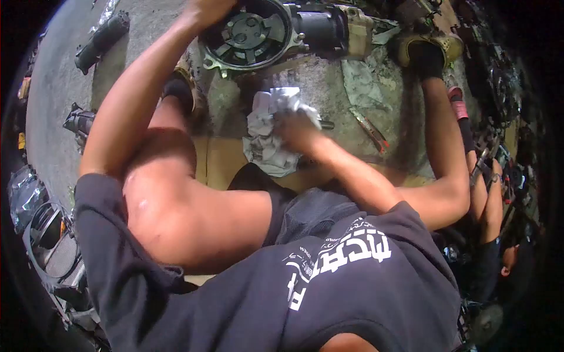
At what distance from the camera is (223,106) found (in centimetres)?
47.3

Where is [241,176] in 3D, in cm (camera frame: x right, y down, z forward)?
(-8.7, -1.2, 45.5)

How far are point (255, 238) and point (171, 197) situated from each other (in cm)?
14.8

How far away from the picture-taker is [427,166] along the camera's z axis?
50.3 cm

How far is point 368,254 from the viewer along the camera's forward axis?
0.612 ft

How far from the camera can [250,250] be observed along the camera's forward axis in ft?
0.79

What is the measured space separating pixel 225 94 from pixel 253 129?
0.14 meters

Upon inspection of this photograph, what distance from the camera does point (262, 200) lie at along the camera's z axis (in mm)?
330

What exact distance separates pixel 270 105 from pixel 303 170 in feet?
0.84

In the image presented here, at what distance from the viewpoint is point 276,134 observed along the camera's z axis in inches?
17.54

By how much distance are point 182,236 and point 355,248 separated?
0.20m

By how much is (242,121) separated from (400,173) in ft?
1.76

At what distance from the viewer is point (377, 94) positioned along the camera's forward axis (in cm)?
42.5

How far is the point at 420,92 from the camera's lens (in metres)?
0.40

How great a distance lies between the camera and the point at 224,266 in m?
0.19

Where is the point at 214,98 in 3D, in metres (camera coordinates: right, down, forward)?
(-0.177, -0.240, 0.464)

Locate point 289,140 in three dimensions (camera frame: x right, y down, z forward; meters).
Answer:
(0.033, -0.096, 0.420)
